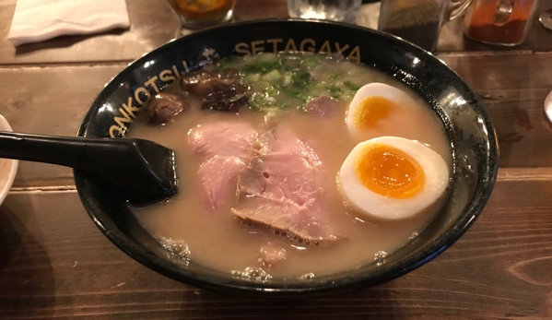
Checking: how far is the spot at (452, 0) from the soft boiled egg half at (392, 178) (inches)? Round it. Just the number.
6
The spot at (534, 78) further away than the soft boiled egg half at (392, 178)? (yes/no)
yes
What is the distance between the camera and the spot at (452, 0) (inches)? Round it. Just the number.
15
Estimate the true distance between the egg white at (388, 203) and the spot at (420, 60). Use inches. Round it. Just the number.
3
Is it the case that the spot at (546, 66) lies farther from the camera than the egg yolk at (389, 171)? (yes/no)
yes
